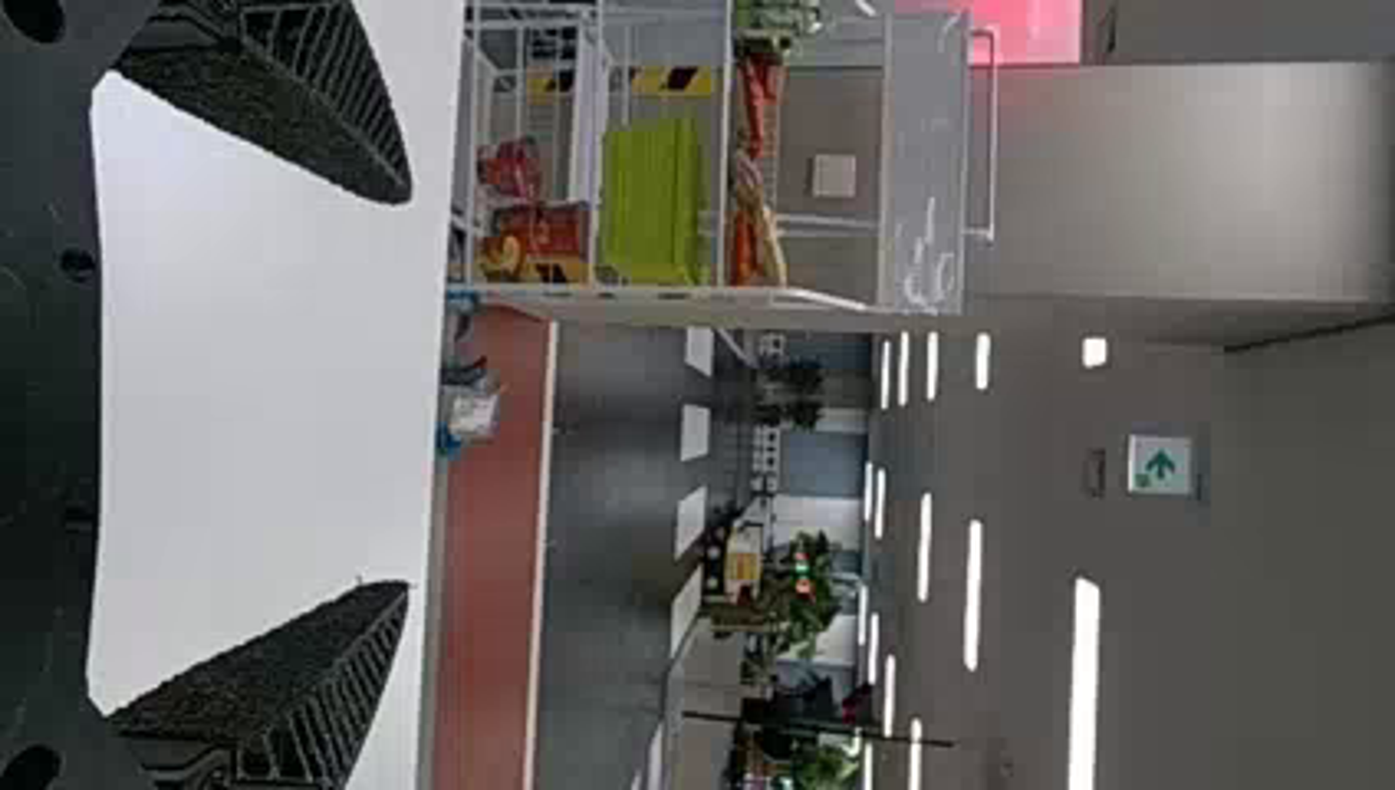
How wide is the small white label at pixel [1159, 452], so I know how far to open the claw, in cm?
23.9 cm.
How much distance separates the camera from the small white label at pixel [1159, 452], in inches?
112.1 in.
